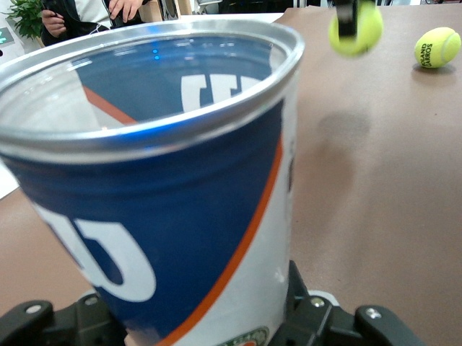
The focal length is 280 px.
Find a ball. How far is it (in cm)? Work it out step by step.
Location: (438, 46)
Opposite edges: (424, 34), (449, 60)
Size in pixels = √((449 − 424)² + (60 − 34)²) = 36 px
Actual size ≈ 6.5 cm
Depth = focal length × actual size / size in pixels = 280 × 6.5 / 36 = 50.6 cm
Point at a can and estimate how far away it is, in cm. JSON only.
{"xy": [148, 133], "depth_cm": 6.1}
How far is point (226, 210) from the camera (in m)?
0.079
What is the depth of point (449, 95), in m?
0.449
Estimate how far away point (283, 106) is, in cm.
7.5
